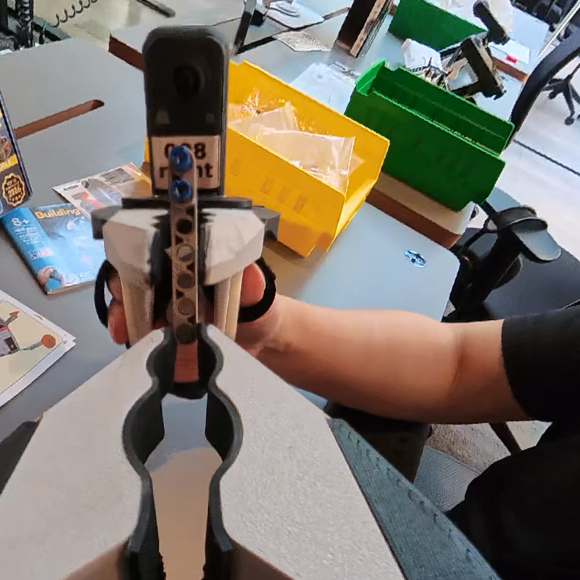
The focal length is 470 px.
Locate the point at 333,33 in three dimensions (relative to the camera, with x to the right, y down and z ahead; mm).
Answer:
(83, -680, 1498)

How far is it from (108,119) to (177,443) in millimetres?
535

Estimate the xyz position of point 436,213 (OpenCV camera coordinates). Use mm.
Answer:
(231, -116, 918)

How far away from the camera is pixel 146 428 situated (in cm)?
9.3

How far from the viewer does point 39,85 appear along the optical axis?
27.32 inches

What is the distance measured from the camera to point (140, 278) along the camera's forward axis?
5.87 inches

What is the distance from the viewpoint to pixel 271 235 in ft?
0.733

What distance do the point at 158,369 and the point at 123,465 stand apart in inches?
1.49

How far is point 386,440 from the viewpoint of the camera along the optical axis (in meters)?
0.456

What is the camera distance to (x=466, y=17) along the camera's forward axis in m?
1.754

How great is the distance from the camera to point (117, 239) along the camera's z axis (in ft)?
0.559

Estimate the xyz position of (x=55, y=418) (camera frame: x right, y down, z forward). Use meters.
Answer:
(-0.048, 0.026, 0.085)

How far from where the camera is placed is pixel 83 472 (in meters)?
0.073

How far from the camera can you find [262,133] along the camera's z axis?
26.81 inches
